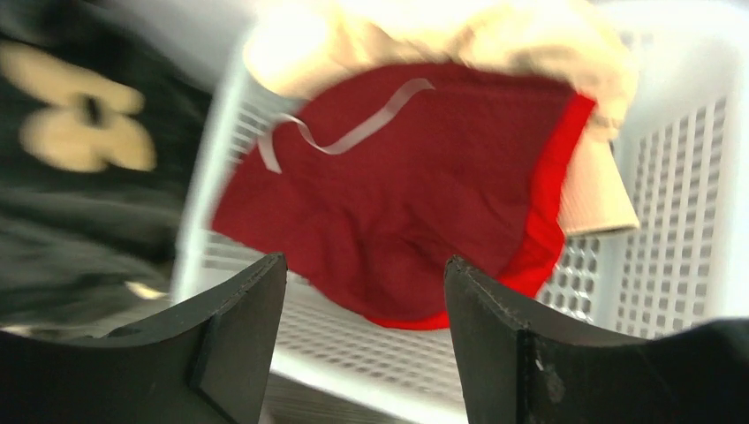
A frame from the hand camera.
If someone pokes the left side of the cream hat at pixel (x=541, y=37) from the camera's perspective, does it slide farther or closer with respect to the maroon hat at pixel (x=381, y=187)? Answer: Farther
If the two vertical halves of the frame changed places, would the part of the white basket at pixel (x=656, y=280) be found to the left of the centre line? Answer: Yes
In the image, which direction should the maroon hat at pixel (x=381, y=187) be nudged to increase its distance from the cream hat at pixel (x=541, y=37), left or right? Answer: Left
